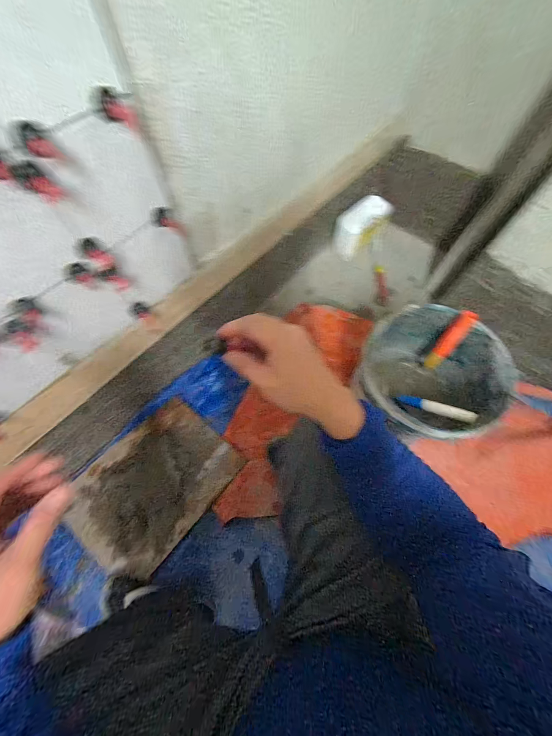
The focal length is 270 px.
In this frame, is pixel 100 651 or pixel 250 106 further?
pixel 100 651

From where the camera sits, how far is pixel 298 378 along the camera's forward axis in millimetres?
281

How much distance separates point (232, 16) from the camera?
0.384m

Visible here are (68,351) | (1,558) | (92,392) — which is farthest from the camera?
(92,392)

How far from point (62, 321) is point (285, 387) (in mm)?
403

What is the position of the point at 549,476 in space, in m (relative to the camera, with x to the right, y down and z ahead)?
(0.792, 0.314, 0.791)

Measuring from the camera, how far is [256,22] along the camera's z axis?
417mm

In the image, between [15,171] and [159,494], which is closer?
[15,171]

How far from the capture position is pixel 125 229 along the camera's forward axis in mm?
416

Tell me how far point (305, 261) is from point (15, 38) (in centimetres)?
88.4

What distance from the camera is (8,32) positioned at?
24.5 cm

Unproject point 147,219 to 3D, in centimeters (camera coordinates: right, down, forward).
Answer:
(-20.7, -23.8, 43.9)

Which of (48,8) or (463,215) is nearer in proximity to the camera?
(48,8)

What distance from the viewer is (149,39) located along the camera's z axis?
1.055 feet

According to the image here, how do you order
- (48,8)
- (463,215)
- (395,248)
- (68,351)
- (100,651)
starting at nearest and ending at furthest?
(48,8)
(68,351)
(100,651)
(463,215)
(395,248)

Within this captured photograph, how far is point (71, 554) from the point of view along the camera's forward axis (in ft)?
2.269

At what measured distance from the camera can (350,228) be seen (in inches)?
40.81

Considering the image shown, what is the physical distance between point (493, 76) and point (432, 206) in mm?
310

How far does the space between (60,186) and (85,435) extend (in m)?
0.546

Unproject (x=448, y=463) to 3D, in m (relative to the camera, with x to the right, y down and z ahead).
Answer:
(0.544, 0.303, 0.863)

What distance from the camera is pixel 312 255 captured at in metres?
1.053

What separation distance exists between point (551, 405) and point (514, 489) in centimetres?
27.1

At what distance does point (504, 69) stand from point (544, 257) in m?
0.465
